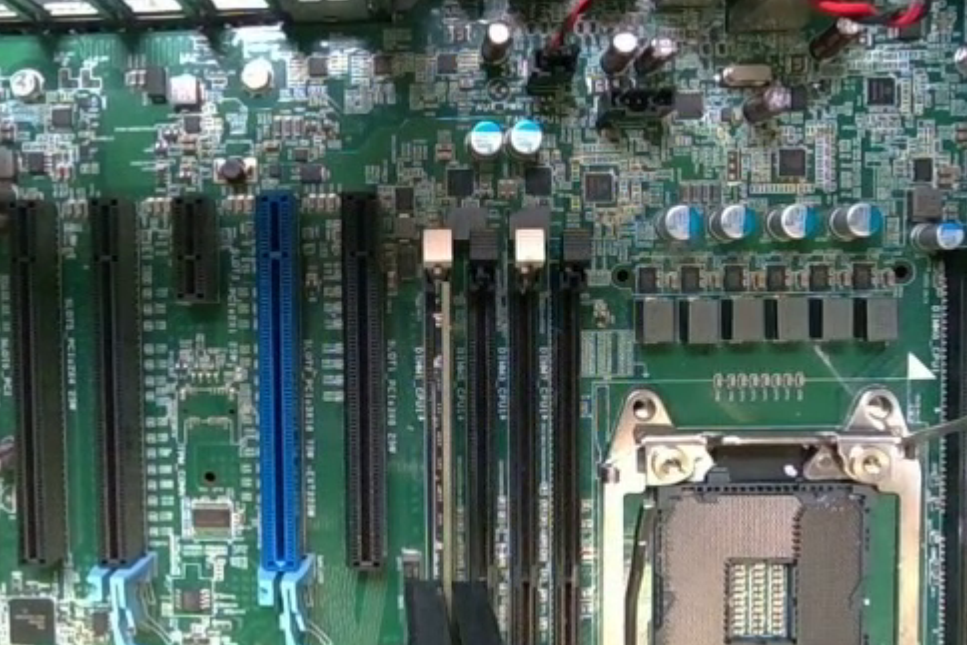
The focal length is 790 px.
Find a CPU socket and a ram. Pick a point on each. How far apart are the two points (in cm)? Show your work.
CPU socket: pixel (756, 594), depth: about 18.8 cm
Ram: pixel (440, 424), depth: about 18.6 cm
Offset in the image plane: about 8.7 cm
Depth offset = 18.8 - 18.6 = 0.2 cm
Total distance = sqrt(offset in the image plane^2 + depth offset^2) = sqrt(8.7^2 + 0.2^2) = 8.7 cm
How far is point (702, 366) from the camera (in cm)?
18.8
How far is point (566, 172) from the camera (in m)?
0.19
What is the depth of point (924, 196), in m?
0.18
